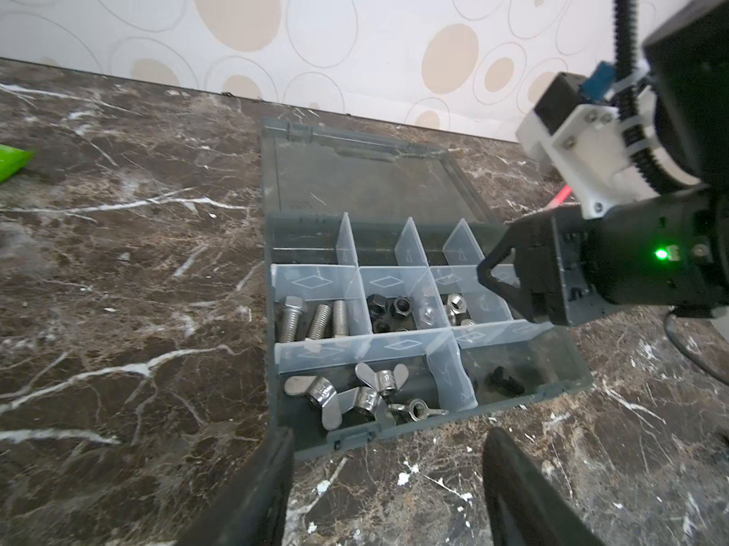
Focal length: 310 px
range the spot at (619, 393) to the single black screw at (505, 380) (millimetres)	177
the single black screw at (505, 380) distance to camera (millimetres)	295
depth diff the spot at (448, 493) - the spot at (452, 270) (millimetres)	-63
